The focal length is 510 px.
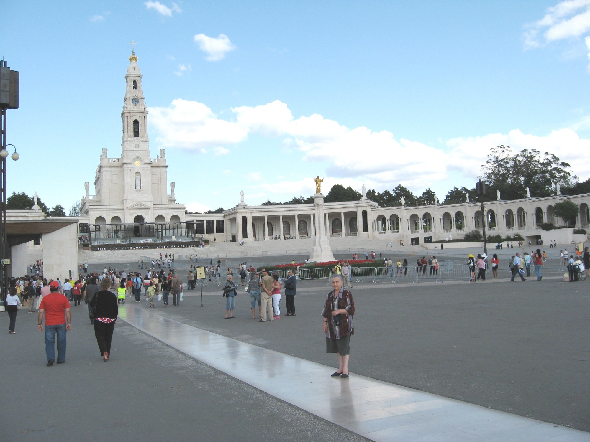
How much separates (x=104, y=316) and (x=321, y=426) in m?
5.69

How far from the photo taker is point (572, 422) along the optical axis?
5242 mm

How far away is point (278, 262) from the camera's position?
5425 centimetres

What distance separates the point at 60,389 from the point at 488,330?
8428 millimetres

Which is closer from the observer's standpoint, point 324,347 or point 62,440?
point 62,440

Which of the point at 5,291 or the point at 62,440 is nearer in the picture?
the point at 62,440

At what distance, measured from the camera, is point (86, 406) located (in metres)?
6.52

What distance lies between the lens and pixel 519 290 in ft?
64.8

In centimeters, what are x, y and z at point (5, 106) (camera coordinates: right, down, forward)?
(-1248, -494, 2192)

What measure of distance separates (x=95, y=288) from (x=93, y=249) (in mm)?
58885

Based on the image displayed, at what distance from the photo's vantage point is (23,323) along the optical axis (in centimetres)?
1722

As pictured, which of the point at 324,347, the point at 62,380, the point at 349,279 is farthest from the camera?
the point at 349,279

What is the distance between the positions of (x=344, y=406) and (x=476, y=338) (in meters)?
5.18

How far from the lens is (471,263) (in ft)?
83.0

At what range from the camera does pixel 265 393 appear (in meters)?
6.78

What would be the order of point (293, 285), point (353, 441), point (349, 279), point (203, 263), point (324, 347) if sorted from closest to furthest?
point (353, 441), point (324, 347), point (293, 285), point (349, 279), point (203, 263)

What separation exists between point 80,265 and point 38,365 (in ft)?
163

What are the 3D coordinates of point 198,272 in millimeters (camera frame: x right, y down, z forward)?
(-4277, 2299, 22562)

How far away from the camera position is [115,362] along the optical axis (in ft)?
30.7

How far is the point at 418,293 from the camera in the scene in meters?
21.0

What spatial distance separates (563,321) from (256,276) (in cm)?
842

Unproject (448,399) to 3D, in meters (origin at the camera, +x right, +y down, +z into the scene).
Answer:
(1.87, 2.17, 6.19)

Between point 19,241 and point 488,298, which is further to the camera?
point 19,241
